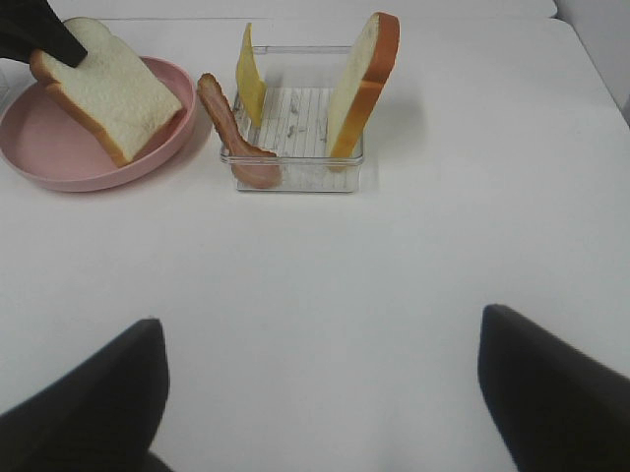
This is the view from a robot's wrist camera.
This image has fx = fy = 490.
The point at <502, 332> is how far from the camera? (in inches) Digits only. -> 4.2
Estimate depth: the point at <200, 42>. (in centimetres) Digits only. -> 65.8
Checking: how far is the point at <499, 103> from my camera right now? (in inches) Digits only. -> 21.8
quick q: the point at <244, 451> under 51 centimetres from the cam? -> Yes
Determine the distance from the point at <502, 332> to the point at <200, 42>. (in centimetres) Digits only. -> 63.9
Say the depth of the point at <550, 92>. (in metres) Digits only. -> 0.563
